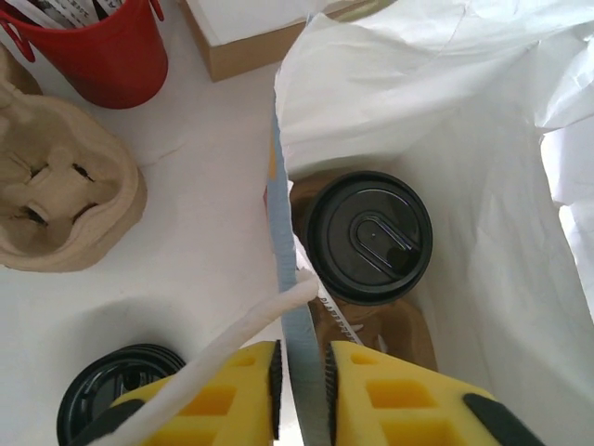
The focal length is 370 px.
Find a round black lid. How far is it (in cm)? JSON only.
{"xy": [368, 223], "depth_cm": 23.0}
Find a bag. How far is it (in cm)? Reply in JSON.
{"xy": [440, 95], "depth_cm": 18.6}
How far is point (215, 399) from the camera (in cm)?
6.7
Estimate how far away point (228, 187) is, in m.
0.346
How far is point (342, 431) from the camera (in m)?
0.067
